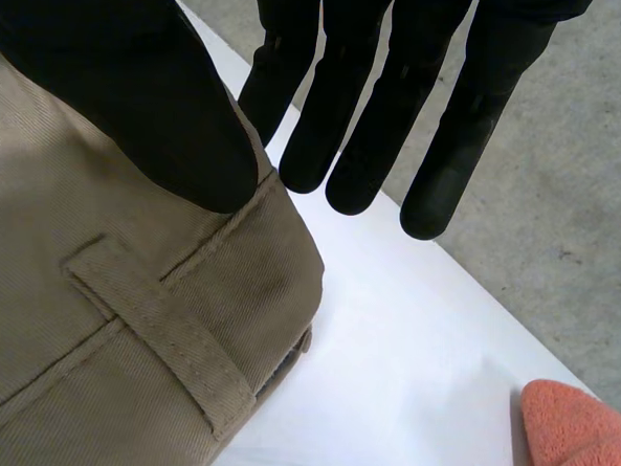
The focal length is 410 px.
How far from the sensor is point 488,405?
33.2 cm

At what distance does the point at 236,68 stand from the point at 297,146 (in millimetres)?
512

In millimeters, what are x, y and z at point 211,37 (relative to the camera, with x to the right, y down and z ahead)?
(-156, -308, 635)

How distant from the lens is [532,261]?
565mm

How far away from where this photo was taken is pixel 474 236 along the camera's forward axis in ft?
1.92

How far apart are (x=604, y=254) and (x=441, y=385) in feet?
1.21

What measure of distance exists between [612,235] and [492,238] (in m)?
0.14

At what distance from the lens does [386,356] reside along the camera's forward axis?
0.931 ft

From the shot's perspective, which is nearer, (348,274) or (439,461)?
(439,461)

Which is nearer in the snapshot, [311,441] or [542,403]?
[311,441]

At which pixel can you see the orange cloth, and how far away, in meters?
(577, 429), 0.281 meters

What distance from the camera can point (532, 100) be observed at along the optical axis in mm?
523

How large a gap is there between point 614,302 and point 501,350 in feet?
0.69

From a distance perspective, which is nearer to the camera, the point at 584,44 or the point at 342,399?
the point at 342,399

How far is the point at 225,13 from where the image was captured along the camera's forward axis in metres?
0.66

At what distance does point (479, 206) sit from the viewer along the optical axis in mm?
576

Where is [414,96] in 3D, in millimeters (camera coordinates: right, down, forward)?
(32, -43, 129)

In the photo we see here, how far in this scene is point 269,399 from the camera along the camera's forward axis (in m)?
0.19
